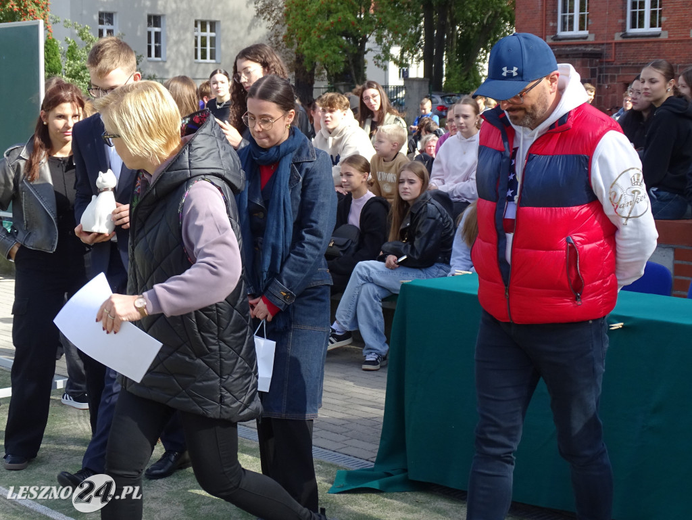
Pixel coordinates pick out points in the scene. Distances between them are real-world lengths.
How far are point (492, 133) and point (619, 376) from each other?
1153mm

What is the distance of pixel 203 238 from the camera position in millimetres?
2832

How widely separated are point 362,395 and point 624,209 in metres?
3.39

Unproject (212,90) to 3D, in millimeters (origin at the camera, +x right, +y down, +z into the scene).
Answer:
(-1280, -1620, 8734)

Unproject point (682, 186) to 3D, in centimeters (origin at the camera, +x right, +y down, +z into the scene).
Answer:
(233, -51, 631)

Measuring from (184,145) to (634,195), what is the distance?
1.47 meters

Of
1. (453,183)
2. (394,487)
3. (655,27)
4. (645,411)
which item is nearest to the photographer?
(645,411)

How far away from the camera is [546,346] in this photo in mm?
3090

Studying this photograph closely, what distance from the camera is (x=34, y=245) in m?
4.52

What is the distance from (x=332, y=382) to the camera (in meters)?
6.44

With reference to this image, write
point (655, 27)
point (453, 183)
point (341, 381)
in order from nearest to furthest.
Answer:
1. point (341, 381)
2. point (453, 183)
3. point (655, 27)

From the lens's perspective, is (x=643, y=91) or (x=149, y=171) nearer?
(x=149, y=171)

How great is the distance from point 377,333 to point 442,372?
277 centimetres

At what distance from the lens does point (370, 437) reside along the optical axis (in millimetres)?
5137

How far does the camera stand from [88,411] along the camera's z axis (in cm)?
561

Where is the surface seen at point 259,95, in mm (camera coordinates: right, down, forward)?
(-336, -641, 3557)

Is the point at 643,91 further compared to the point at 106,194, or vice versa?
the point at 643,91

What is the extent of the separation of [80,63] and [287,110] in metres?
21.4

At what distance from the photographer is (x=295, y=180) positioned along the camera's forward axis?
11.9 ft

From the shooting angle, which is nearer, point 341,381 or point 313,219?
point 313,219

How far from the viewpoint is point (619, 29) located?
2827 centimetres

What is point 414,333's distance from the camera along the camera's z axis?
4215 millimetres

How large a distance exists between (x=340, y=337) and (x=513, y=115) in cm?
444
